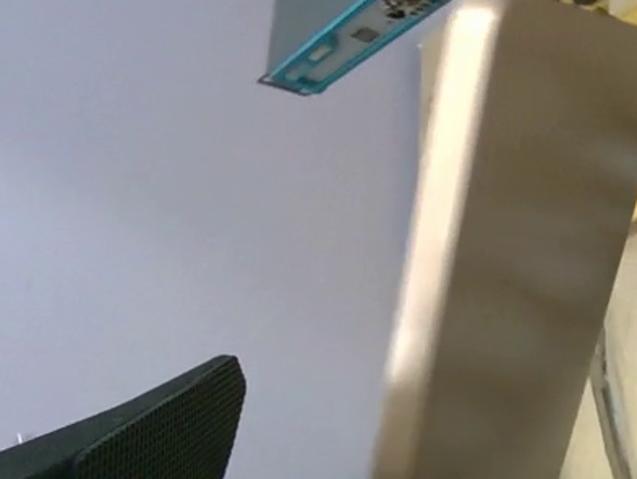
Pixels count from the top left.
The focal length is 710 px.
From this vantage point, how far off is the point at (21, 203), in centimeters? 77.9 cm
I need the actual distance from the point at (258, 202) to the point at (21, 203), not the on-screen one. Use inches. 9.7 in
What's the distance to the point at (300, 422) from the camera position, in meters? 0.858 m
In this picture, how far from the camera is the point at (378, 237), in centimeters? 94.7 cm
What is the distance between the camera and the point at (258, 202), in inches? 34.8 in
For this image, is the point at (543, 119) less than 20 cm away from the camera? no
